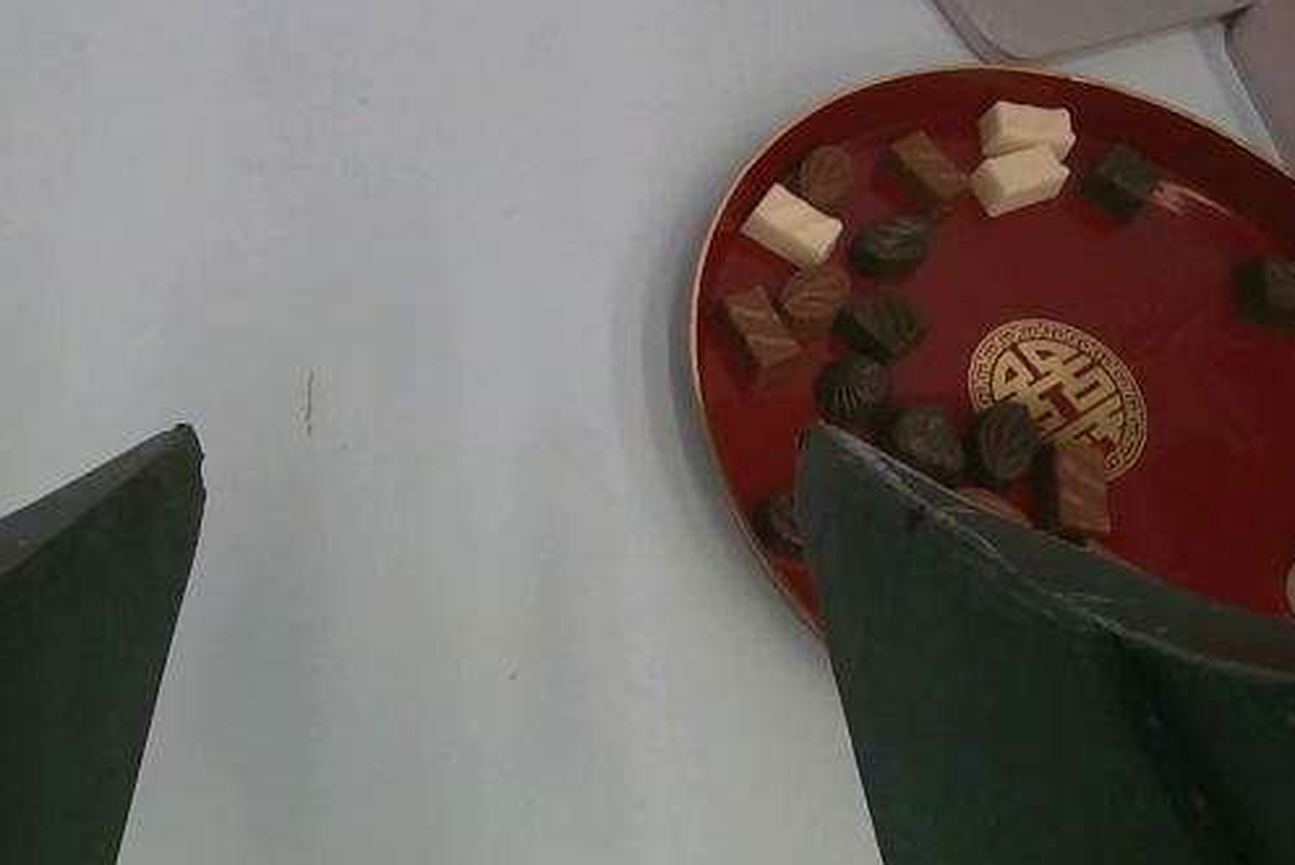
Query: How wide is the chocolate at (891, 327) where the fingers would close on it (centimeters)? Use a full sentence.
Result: In reality, the chocolate at (891, 327) is 3 centimeters wide.
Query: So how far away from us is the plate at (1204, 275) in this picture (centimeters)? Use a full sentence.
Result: From the lens, the plate at (1204, 275) is about 43 centimeters away.
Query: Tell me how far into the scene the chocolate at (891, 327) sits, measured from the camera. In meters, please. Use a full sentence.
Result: The chocolate at (891, 327) sits 0.39 meters from the camera.
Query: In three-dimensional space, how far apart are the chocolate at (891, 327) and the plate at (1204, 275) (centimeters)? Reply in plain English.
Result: Straight-line distance, the chocolate at (891, 327) to the plate at (1204, 275): 15 centimeters.
